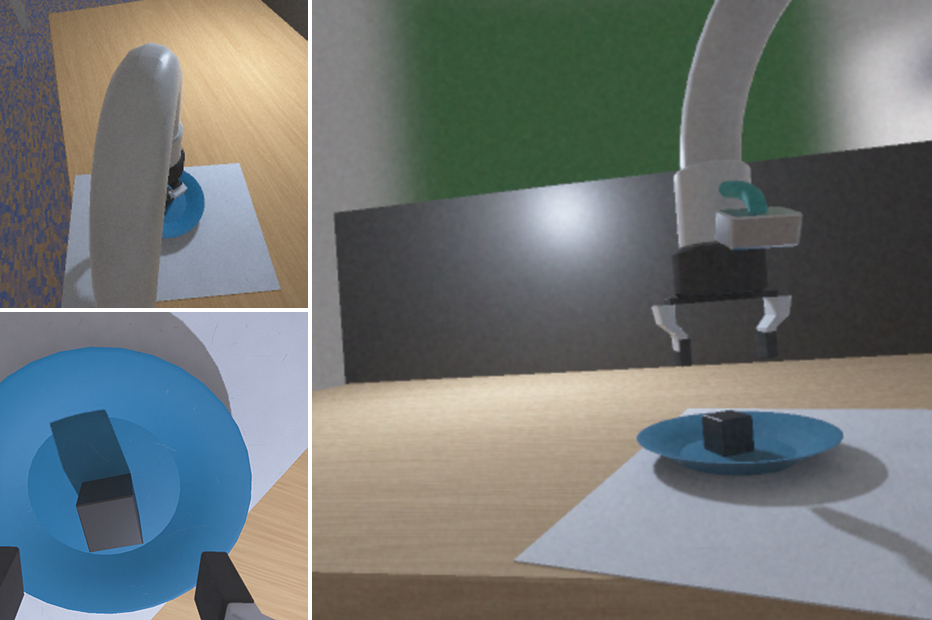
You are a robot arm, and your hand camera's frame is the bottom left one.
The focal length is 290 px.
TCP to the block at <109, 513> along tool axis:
5.1 centimeters
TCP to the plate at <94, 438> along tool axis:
8.4 centimeters
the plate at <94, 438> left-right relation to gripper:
left
